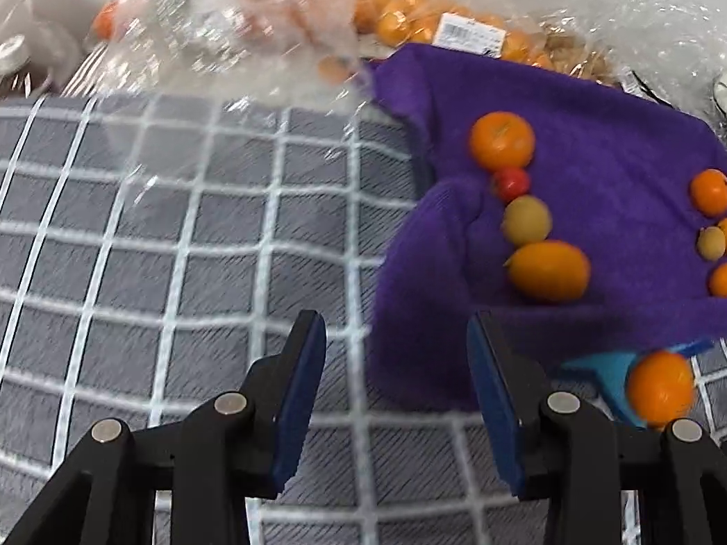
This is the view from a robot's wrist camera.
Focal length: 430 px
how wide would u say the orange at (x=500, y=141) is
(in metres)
The real-world width of the orange at (x=500, y=141) is close to 0.041 meters.

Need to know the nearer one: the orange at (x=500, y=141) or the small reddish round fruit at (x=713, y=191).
Depth-wise, of the orange at (x=500, y=141) and the small reddish round fruit at (x=713, y=191), the nearer is the orange.

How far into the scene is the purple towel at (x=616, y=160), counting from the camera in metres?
The estimated depth of the purple towel at (x=616, y=160) from the camera is 0.315 meters.

